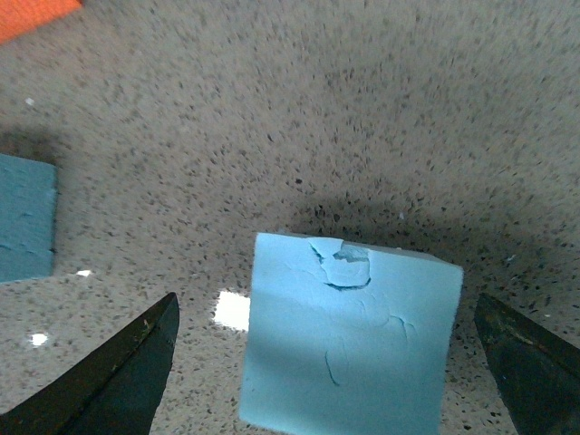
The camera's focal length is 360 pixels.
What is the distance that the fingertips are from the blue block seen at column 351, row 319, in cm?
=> approx. 1.0 centimeters
